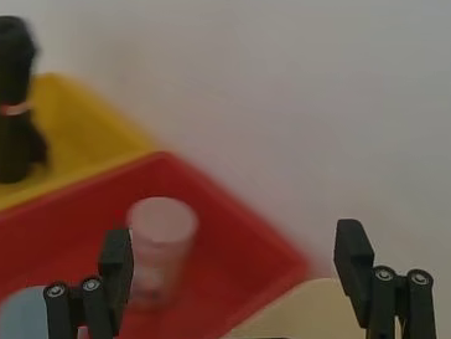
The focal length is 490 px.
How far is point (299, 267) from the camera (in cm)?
36.5
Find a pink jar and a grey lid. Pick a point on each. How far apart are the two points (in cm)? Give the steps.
Pink jar: pixel (164, 222), depth ≈ 35.6 cm
Grey lid: pixel (20, 335), depth ≈ 26.1 cm
Gap in the image plane ≈ 8.1 cm
Depth gap = 35.6 − 26.1 = 9.5 cm
Straight-line distance = √(gap in the image plane² + depth gap²) = √(8.1² + 9.5²) = 12.5 cm
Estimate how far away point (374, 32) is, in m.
0.316
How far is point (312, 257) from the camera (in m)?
0.399
